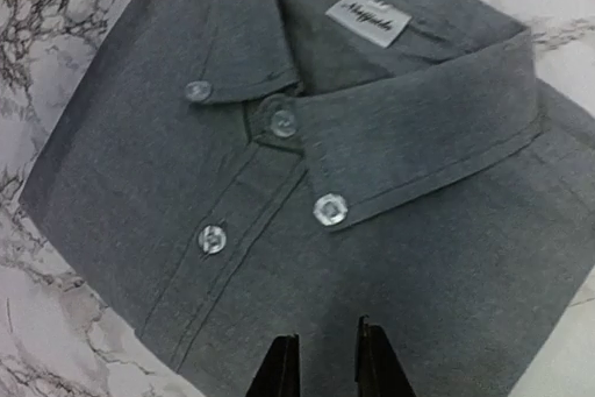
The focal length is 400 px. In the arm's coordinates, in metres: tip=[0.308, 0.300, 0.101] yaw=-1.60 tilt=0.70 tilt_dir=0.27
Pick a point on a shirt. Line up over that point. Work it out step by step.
Shirt: at (258, 170)
Where the gripper would land: (351, 311)
Offset right in the image ≈ -0.040 m
Offset up in the image ≈ 0.058 m
Image right, in the arm's axes = (cos(yaw), sin(yaw)) = (cos(-1.60), sin(-1.60)) = (-0.029, -1.000)
Image up, in the arm's axes = (-sin(yaw), cos(yaw)) = (1.000, -0.029)
Move = offset right · image right + offset up · image up = -0.040 · (-0.029, -1.000) + 0.058 · (1.000, -0.029) = (0.059, 0.038) m
Goal = tip + move = (0.308, 0.300) + (0.059, 0.038) = (0.367, 0.338) m
Distance to move = √(0.059² + 0.038²) = 0.070 m
Already lined up (within 0.02 m)? 0.070 ≥ 0.02, so no
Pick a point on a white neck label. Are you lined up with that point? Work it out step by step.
White neck label: at (361, 13)
Where the gripper would land: (351, 311)
Offset right in the image ≈ 0.008 m
Offset up in the image ≈ 0.128 m
Image right, in the arm's axes = (cos(yaw), sin(yaw)) = (cos(-1.60), sin(-1.60)) = (-0.029, -1.000)
Image up, in the arm's axes = (-sin(yaw), cos(yaw)) = (1.000, -0.029)
Move = offset right · image right + offset up · image up = 0.008 · (-0.029, -1.000) + 0.128 · (1.000, -0.029) = (0.128, -0.012) m
Goal = tip + move = (0.308, 0.300) + (0.128, -0.012) = (0.436, 0.288) m
Distance to move = √(0.128² + (-0.012)²) = 0.129 m
Lined up (within 0.02 m)? 0.129 ≥ 0.02, so no
